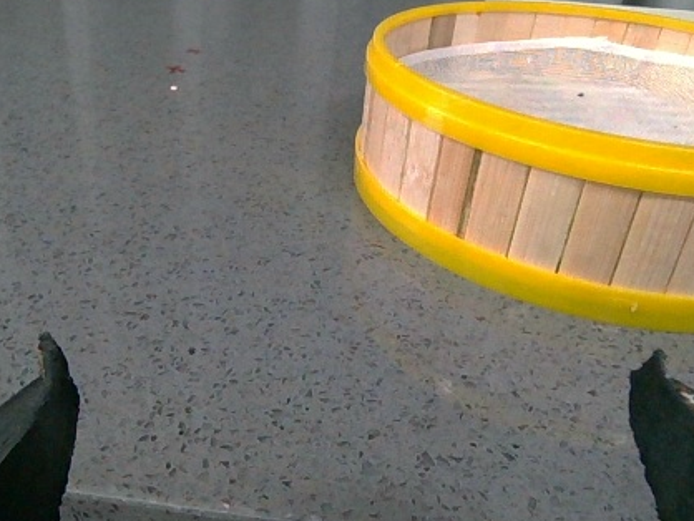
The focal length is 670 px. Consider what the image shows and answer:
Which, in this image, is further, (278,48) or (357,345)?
(278,48)

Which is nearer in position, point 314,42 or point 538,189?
point 538,189

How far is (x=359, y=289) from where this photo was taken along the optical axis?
24.6 cm

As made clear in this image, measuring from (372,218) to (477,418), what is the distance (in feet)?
0.392

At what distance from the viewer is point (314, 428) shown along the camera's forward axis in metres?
0.187

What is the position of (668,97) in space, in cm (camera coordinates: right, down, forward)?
(17.7, -9.1, 38.1)

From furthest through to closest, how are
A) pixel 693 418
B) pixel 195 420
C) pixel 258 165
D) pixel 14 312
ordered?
pixel 258 165 → pixel 14 312 → pixel 195 420 → pixel 693 418

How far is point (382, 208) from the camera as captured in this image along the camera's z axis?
0.928 feet

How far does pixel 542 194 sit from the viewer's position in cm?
23.0

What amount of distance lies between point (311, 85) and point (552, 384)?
29.7 cm

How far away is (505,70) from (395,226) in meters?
0.166

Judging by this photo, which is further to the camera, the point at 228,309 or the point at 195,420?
the point at 228,309

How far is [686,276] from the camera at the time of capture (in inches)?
9.13

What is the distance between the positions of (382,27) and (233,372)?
0.639ft

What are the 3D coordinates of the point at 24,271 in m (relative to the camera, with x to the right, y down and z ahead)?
(-0.120, 0.004, 0.236)

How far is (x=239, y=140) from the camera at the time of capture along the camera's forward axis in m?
0.357

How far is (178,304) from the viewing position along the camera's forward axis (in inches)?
8.96

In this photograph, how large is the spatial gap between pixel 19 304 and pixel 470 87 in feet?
0.860

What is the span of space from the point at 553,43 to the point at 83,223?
11.38 inches

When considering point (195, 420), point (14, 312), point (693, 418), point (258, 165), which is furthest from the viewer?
point (258, 165)

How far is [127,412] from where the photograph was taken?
18.4cm

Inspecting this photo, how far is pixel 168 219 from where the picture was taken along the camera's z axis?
0.278 metres

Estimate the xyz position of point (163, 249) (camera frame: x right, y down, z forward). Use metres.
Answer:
(-0.073, -0.004, 0.257)
